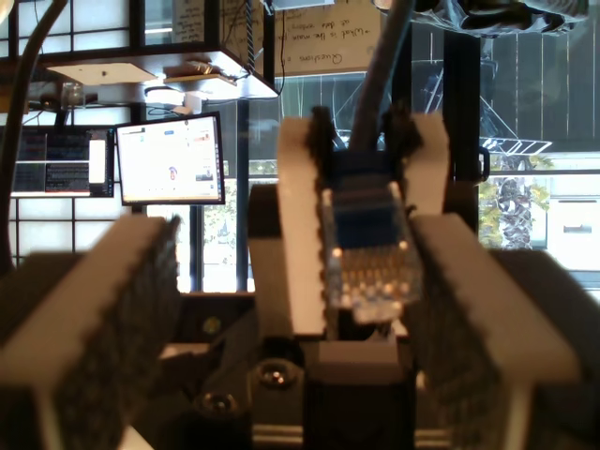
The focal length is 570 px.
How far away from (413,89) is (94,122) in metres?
1.485

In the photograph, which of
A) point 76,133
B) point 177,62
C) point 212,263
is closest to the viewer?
point 177,62

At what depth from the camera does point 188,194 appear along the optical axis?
2.060 meters

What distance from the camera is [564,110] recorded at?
286.2cm

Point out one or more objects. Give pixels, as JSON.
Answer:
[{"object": "plug", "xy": [367, 248]}]

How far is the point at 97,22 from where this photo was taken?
2.380 meters

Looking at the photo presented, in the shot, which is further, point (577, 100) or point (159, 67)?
point (577, 100)

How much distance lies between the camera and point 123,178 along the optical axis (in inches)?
86.02

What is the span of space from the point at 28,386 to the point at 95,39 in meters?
2.582

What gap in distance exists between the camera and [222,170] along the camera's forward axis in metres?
2.004

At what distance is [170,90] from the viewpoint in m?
2.008

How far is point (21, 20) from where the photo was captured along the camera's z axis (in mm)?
2409

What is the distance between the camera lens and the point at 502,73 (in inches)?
113.14

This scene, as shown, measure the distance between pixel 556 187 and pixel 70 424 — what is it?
338.7cm

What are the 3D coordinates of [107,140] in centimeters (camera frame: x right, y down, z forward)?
(-73.5, -34.1, 221.5)

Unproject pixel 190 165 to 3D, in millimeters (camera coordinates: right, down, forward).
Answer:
(-384, -226, 2046)

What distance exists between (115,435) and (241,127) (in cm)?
275.7

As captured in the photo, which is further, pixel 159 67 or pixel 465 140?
pixel 465 140
